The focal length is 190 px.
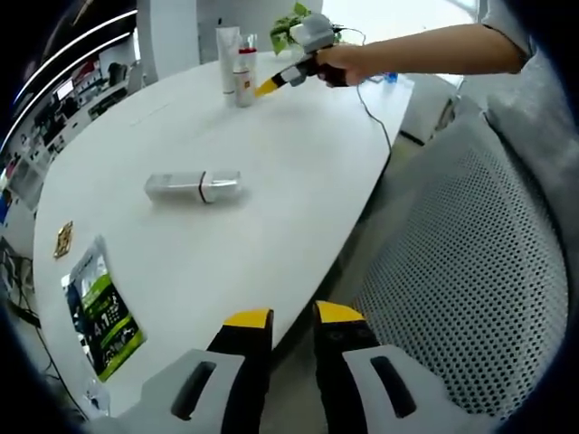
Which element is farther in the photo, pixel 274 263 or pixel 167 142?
pixel 167 142

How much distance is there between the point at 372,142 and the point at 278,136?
0.167 m

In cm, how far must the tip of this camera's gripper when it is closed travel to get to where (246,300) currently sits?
4.7

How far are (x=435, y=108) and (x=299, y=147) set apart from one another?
2.190 meters

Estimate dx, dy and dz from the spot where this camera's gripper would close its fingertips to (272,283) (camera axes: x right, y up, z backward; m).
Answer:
(-0.015, -0.007, -0.034)

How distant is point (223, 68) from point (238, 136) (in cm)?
17.2

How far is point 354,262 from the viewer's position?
0.182 metres

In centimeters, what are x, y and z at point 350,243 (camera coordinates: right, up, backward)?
(6.0, -2.8, -19.5)

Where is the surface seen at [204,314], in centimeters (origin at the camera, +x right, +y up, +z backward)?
(-7.5, -8.2, -13.5)

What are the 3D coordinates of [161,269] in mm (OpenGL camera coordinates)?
(-130, -52, -151)

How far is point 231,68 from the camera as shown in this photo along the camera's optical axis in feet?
0.928

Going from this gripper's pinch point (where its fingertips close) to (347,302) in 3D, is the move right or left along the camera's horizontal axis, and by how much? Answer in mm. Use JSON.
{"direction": "right", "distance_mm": 52}

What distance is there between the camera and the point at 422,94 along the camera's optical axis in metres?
1.402

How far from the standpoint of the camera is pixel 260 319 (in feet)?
0.290

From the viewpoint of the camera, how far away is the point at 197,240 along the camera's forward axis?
17.5 centimetres

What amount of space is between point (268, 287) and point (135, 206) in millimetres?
204

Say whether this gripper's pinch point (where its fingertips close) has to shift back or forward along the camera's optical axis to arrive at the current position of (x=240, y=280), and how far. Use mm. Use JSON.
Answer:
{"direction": "forward", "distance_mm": 32}

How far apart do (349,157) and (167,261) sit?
27.1 centimetres

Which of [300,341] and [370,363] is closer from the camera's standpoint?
[370,363]

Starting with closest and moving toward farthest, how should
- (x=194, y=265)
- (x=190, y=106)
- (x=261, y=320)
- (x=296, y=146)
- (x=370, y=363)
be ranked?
1. (x=370, y=363)
2. (x=261, y=320)
3. (x=194, y=265)
4. (x=296, y=146)
5. (x=190, y=106)

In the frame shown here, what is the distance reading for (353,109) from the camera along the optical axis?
0.388 m

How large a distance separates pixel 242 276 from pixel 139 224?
14.6cm

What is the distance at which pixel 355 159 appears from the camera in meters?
0.267

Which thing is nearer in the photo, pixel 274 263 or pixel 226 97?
pixel 274 263

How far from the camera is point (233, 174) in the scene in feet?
0.640

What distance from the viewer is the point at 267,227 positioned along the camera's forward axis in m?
0.190

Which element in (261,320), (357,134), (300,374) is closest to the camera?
(261,320)
